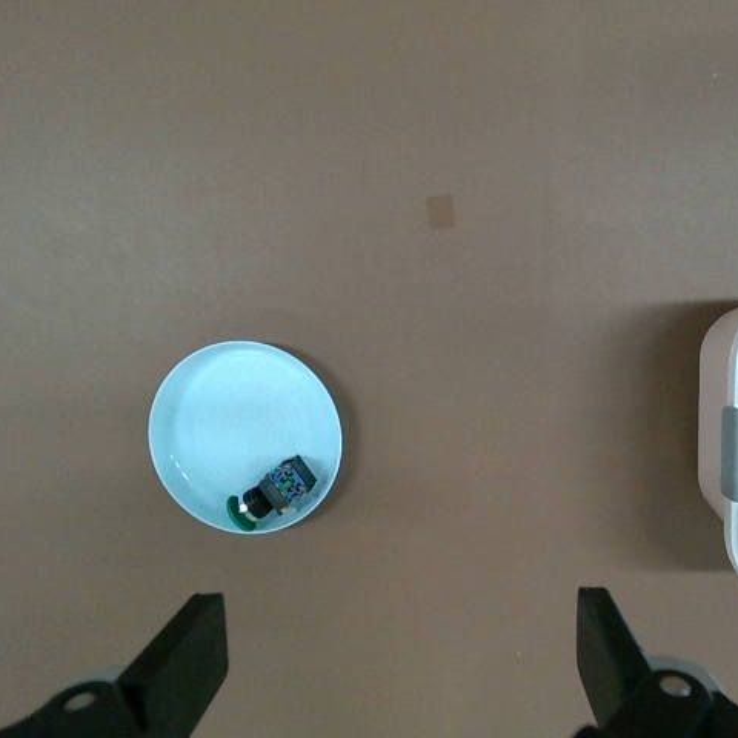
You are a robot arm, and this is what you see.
**Project the fingertip-to-plate located at (242, 406) vector onto the approach axis: how long is it, in mm? Tell me briefly.**
The plate located at (242, 406) is 407 mm ahead.

**Lateral offset, tool tip to the plate located at (242, 406), in mm? Reply in plain English.**
Roughly 183 mm to the left for the plate located at (242, 406).

